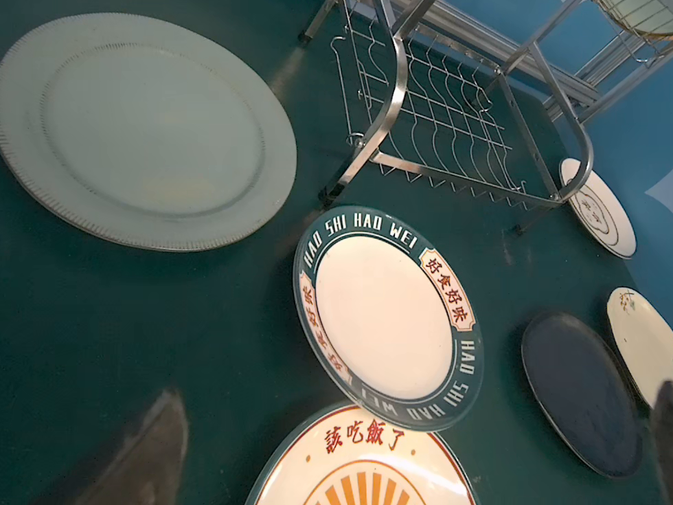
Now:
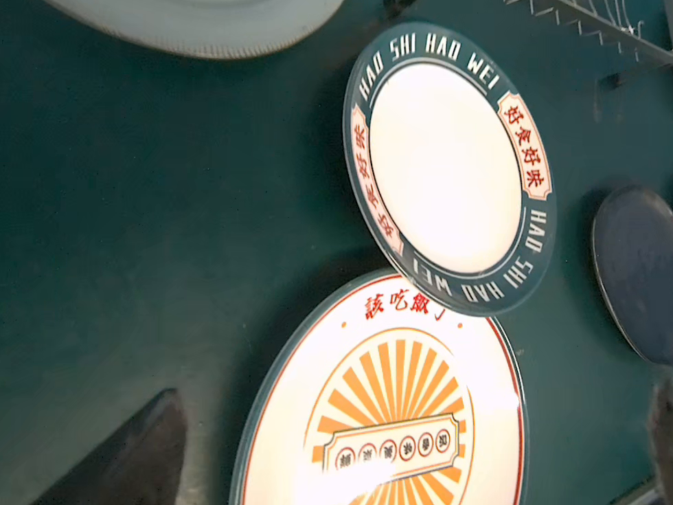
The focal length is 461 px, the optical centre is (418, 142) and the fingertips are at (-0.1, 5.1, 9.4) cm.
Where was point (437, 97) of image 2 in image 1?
[368, 258]
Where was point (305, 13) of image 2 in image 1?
[258, 210]
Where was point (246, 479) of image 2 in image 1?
out of view
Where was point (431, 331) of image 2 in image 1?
[387, 461]
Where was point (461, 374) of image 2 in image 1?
[420, 502]
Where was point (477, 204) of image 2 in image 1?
[412, 339]
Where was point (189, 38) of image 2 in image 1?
[173, 239]
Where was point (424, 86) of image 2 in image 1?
[356, 252]
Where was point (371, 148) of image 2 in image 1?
[318, 303]
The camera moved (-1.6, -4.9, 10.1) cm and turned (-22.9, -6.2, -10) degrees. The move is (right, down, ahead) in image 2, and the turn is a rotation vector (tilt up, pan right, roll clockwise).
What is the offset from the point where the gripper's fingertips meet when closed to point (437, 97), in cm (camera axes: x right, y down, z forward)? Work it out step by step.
In image 1: (368, 258)
Lens distortion: small, but non-square pixels can throw off triangulation
Depth by eye ≈ 34.4 cm
Right of the camera ≈ 1.4 cm
Down from the camera ≈ -3.1 cm
From the fingertips = (right, down, depth) - fingertips = (1.4, -3.1, 34.4) - (-0.1, 5.1, 9.4) = (1.5, -8.2, 25.0) cm
Between the fingers? no
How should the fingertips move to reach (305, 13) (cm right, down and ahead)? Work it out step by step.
In image 1: (258, 210)
Lens distortion: small, but non-square pixels can throw off triangulation
Depth by eye ≈ 28.0 cm
Right of the camera ≈ -6.9 cm
Down from the camera ≈ -7.3 cm
From the fingertips = (right, down, depth) - fingertips = (-6.9, -7.3, 28.0) - (-0.1, 5.1, 9.4) = (-6.8, -12.4, 18.6) cm
Between the fingers? no
